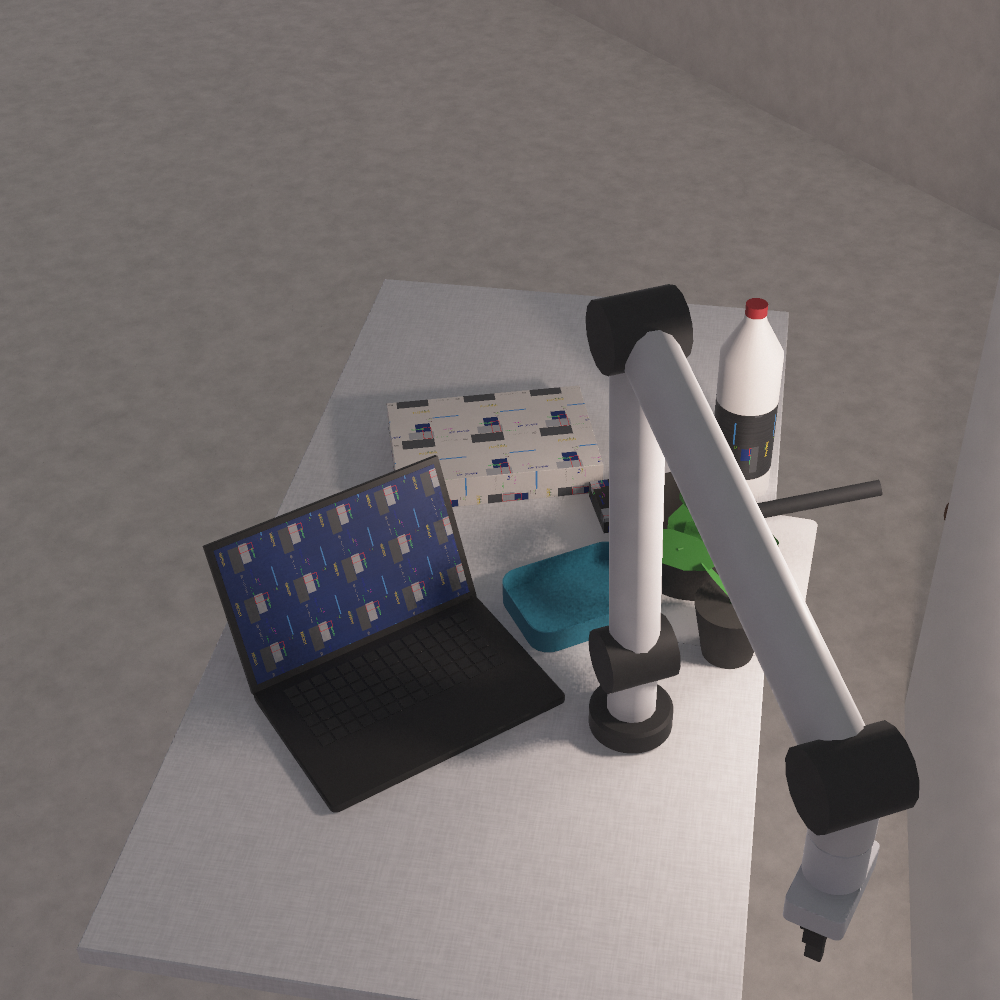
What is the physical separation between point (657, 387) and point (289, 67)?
458.5 cm

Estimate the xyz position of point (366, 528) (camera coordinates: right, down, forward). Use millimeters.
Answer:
(-173, 37, 1964)

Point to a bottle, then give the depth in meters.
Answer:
[750, 393], 2.095 meters

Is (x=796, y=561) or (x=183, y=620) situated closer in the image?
(x=796, y=561)

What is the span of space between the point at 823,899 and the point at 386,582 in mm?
802

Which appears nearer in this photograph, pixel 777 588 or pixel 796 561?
pixel 777 588

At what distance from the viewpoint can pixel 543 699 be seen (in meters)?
1.906

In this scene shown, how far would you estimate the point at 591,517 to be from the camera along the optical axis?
2.195m

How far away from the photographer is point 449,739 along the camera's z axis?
1.858 metres

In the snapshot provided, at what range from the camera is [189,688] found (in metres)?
3.244

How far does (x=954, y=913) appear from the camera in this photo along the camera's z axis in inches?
90.80

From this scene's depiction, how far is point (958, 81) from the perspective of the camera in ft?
15.044

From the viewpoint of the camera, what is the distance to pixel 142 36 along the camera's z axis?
5.960 meters

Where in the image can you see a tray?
(560, 597)

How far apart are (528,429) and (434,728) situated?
0.572m

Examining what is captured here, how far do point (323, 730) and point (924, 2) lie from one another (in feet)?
11.715

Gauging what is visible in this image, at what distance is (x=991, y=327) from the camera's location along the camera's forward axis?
2.530 m

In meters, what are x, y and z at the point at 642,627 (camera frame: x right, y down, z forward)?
(0.164, 0.147, 1.747)

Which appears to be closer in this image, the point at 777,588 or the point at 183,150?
the point at 777,588
